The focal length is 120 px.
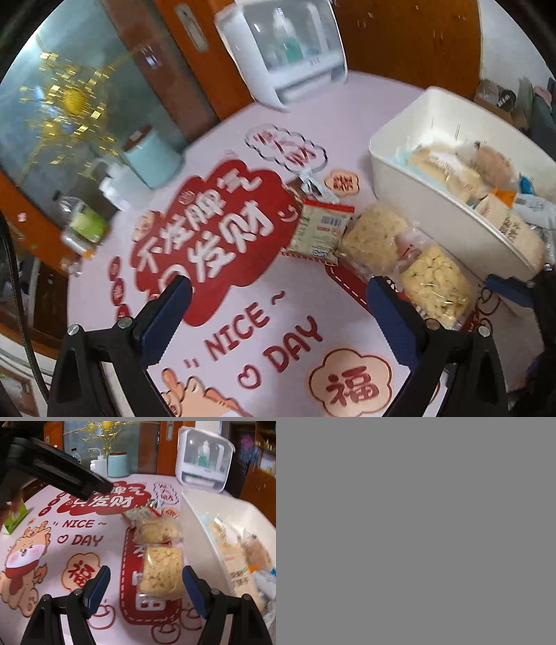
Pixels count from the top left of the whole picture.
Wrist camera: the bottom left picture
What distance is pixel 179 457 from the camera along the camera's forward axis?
0.45 metres

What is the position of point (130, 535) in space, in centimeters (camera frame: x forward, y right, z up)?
(25.8, -1.6, -0.4)

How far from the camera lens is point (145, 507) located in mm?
310

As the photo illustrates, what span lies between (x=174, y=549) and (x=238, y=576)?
11.1 centimetres

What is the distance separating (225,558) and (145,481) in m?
0.48

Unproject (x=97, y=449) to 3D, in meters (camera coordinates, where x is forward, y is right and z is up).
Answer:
(0.566, -0.250, 0.499)

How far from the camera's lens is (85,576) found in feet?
0.59

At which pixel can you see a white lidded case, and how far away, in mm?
(204, 458), 421 mm

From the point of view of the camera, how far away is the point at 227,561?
14.1 cm

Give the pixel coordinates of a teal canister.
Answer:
(117, 465)

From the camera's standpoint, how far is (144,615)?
137 millimetres

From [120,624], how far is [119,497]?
0.37m

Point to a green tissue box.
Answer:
(15, 517)

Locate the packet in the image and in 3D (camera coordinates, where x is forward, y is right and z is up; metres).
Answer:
(138, 514), at (0.283, 0.000, 0.042)

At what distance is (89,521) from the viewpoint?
0.29m

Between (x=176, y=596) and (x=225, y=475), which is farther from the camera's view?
(x=225, y=475)

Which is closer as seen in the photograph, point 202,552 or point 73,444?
point 202,552

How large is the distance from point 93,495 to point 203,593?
44.5 cm

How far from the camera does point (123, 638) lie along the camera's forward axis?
111 millimetres

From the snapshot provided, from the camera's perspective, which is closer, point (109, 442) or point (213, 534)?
point (213, 534)

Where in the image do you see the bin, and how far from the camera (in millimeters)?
(201, 534), 147 millimeters

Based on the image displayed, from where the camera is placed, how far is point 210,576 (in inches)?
4.54
